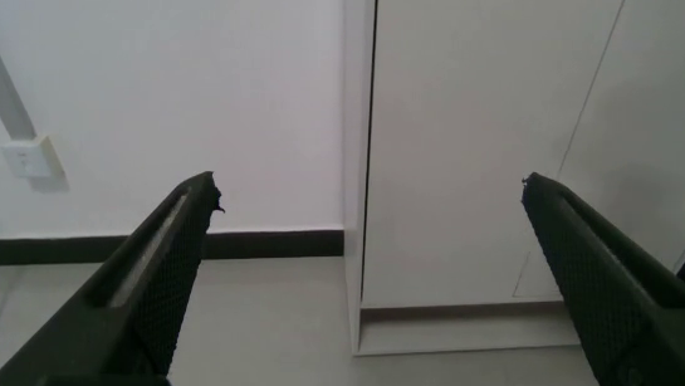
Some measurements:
estimated depth of point (x=518, y=127) ... 40.2 centimeters
nearest to cam (point (x=471, y=270)|point (x=577, y=118)) ... Point (x=577, y=118)
farther item, point (x=309, y=98) vs point (x=542, y=162) ... Point (x=309, y=98)
estimated depth of point (x=585, y=166) ... 43.1 centimeters
